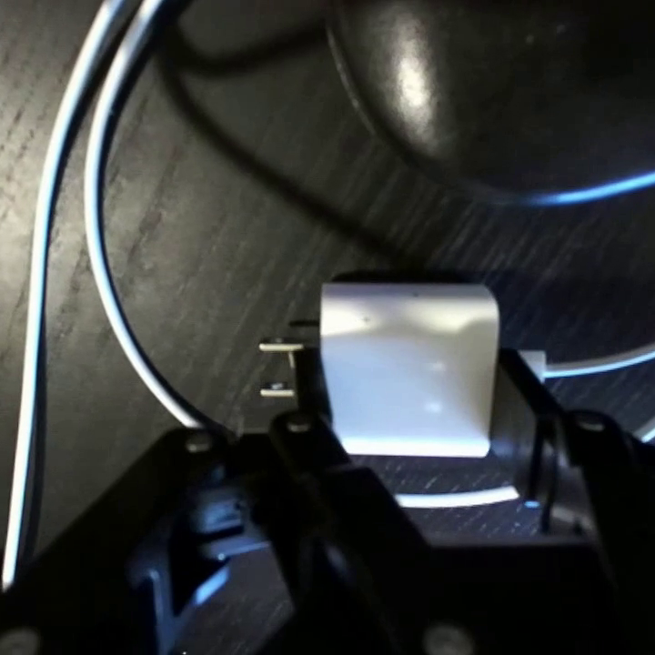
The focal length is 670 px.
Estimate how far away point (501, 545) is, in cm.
9.7
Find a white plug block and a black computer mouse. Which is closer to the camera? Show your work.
White plug block: at (407, 333), depth ~ 15.7 cm
Black computer mouse: at (540, 98), depth ~ 13.4 cm
Compare the depths: 13.4 < 15.7
Closer: black computer mouse
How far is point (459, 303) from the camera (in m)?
0.157
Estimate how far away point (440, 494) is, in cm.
19.9
